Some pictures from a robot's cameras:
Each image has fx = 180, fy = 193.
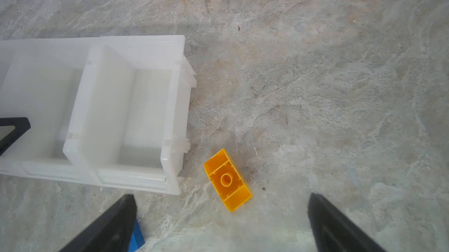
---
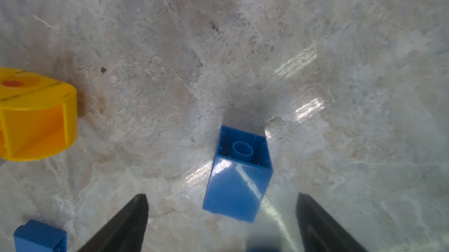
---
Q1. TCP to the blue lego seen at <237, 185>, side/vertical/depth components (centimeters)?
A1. 0.9 centimetres right / 0.1 centimetres up / 1.1 centimetres forward

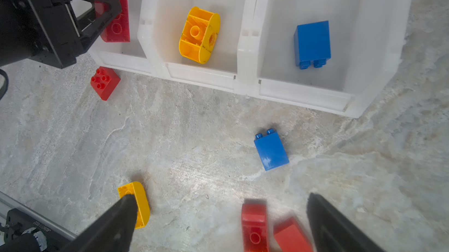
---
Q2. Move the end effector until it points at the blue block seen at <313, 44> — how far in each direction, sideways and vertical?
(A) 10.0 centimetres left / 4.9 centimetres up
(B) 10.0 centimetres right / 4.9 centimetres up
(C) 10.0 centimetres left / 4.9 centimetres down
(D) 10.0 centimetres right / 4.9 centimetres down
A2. (B)

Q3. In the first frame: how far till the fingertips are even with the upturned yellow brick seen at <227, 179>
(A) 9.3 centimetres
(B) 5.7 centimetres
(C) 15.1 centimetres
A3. (A)

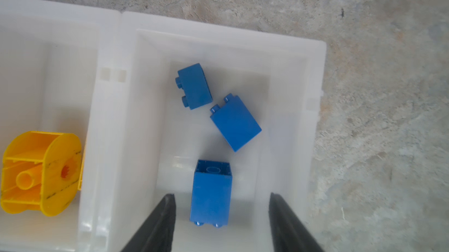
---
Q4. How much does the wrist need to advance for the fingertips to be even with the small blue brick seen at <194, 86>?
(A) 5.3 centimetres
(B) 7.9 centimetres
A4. (B)

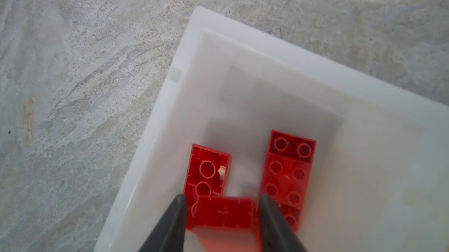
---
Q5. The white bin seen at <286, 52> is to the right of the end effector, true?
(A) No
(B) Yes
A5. (B)

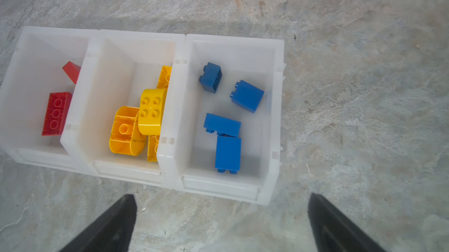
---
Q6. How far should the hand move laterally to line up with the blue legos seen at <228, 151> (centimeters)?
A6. 0.9 centimetres right

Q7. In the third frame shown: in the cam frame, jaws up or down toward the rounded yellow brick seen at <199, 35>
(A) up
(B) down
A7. (A)

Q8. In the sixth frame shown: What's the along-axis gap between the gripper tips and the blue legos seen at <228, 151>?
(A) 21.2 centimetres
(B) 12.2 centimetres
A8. (B)

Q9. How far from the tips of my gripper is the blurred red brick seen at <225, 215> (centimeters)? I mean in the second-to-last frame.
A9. 0.5 centimetres

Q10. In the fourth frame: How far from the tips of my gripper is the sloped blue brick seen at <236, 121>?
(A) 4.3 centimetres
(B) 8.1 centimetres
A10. (B)

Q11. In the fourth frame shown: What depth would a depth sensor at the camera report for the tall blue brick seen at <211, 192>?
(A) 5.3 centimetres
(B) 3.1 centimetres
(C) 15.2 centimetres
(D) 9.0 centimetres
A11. (C)

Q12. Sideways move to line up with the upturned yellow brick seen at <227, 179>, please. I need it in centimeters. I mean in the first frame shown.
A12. 0.7 centimetres right

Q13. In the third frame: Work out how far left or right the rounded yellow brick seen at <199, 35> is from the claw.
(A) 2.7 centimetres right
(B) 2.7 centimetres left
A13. (B)

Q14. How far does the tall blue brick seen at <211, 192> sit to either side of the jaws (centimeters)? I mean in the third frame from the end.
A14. 0.8 centimetres left

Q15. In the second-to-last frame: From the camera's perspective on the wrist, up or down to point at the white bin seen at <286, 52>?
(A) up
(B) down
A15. (A)

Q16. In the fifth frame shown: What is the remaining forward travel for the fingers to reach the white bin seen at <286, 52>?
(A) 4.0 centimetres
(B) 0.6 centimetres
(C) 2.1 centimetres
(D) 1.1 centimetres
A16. (C)

